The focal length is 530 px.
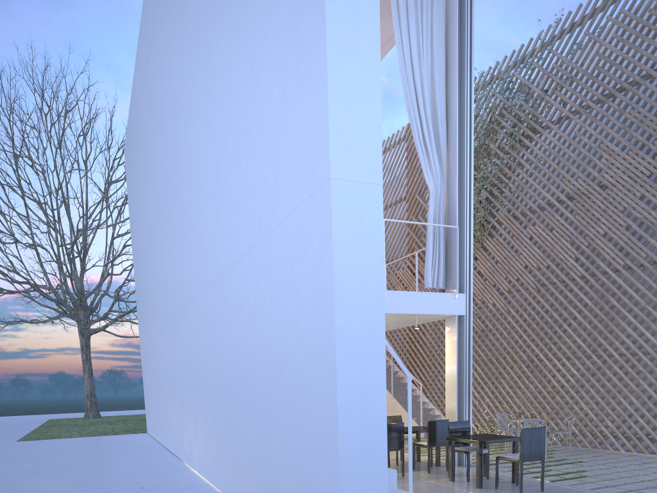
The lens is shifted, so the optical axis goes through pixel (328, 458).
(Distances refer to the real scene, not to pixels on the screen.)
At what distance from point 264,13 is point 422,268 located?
5277 millimetres

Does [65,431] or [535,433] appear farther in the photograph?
[65,431]

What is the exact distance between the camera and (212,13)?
9.21 ft

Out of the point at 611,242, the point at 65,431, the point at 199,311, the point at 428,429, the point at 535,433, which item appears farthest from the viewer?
the point at 65,431

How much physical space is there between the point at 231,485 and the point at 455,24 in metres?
3.76

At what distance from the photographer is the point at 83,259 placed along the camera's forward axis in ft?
43.3

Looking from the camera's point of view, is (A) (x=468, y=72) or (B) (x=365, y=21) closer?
(B) (x=365, y=21)

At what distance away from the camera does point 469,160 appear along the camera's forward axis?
4.09 metres

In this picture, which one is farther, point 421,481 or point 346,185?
point 421,481

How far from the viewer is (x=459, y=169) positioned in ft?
13.5

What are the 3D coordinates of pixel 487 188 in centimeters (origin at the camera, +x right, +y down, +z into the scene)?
(184, -312, 610)

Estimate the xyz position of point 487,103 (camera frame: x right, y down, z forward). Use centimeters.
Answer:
(180, -402, 598)

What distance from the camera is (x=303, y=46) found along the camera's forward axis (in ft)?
5.87

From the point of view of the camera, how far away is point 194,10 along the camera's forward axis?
3.16 meters

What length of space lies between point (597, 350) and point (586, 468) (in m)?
1.58

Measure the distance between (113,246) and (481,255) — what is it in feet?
38.4

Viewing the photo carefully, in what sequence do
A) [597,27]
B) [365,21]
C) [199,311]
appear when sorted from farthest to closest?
[597,27] > [199,311] > [365,21]

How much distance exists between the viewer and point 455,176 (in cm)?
405

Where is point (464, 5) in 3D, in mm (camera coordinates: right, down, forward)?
(1009, -3353, 3906)

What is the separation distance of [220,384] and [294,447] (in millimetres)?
1387

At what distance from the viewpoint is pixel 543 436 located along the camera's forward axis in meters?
3.29

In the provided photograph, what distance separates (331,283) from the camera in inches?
69.0

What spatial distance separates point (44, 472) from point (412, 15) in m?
4.78
